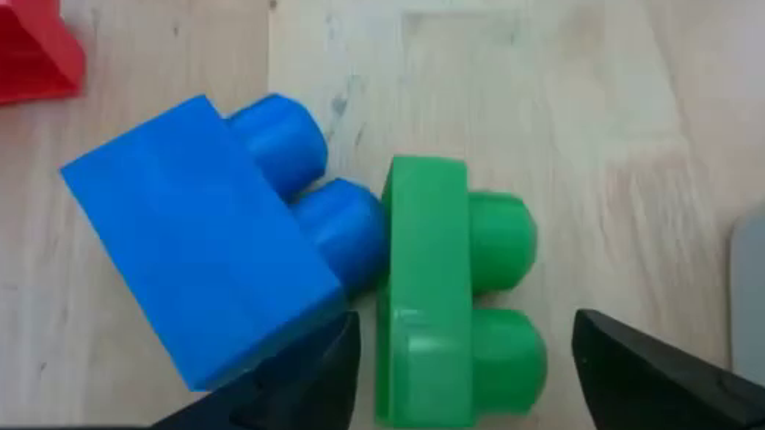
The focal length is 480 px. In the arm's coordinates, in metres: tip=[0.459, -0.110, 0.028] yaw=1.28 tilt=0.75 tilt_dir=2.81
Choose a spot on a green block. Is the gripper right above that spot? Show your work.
Green block: pixel (447, 311)
Spot straight below the gripper: (465, 327)
Error right in the picture: about -0.005 m
Error up in the picture: about 0.002 m
Picture right, in the arm's axes = (cos(yaw), sin(yaw)) = (cos(1.28), sin(1.28)) = (0.287, 0.958)
Picture up, in the arm's axes = (-sin(yaw), cos(yaw)) = (-0.958, 0.287)
Move = error right * picture right + error up * picture up = -0.005 * (0.287, 0.958) + 0.002 * (-0.958, 0.287) = (-0.003, -0.004) m
New position = tip + move = (0.459, -0.110) + (-0.003, -0.004) = (0.456, -0.114) m
Length of the move = sqrt((-0.003)^2 + (-0.004)^2) = 0.005 m
Lined up (within 0.02 m)? 0.005 < 0.02, so yes
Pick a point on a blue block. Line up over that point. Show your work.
Blue block: pixel (204, 245)
Spot straight below the gripper: (465, 327)
Error right in the picture: about -0.059 m
Error up in the picture: about 0.015 m
Picture right, in the arm's axes = (cos(yaw), sin(yaw)) = (cos(1.28), sin(1.28)) = (0.287, 0.958)
Picture up, in the arm's axes = (-sin(yaw), cos(yaw)) = (-0.958, 0.287)
Move = error right * picture right + error up * picture up = -0.059 * (0.287, 0.958) + 0.015 * (-0.958, 0.287) = (-0.031, -0.052) m
New position = tip + move = (0.459, -0.110) + (-0.031, -0.052) = (0.428, -0.162) m
Length of the move = sqrt((-0.031)^2 + (-0.052)^2) = 0.061 m
Lined up before moving (within 0.02 m)? 0.061 >= 0.02, so no
